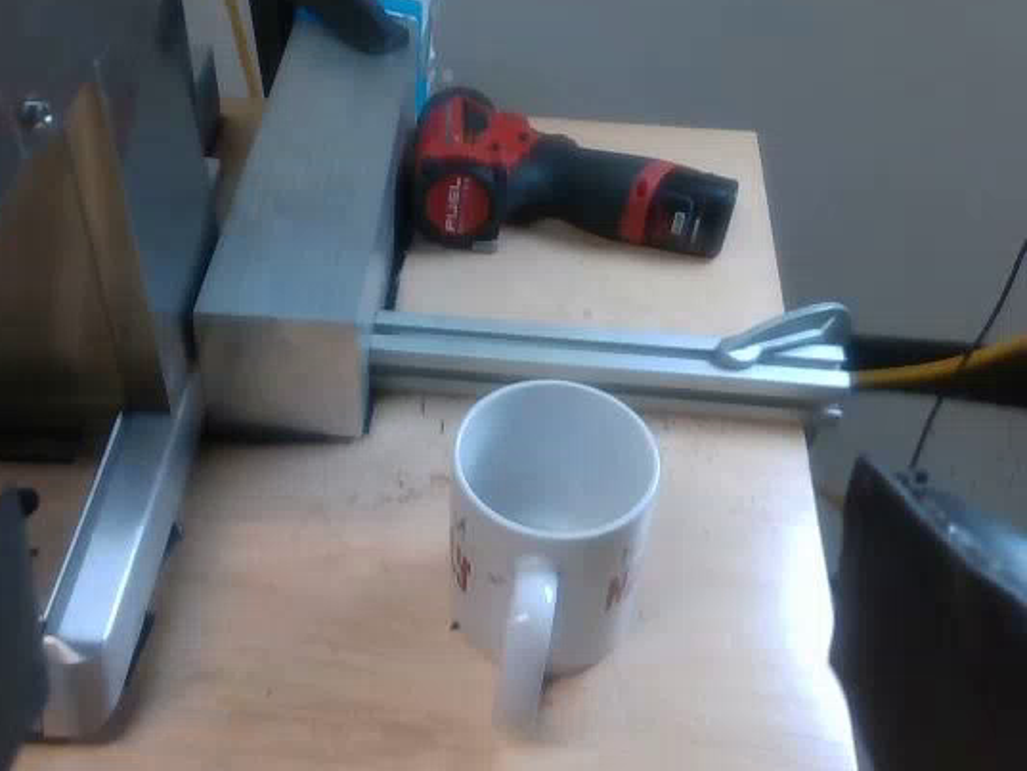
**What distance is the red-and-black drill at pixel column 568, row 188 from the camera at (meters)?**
0.679 meters

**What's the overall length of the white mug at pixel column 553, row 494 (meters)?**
0.121 meters

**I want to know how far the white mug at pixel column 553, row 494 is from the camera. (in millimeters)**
515 millimeters

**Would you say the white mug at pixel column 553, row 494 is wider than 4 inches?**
no

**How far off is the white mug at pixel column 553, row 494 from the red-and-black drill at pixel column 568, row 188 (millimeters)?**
227 millimeters

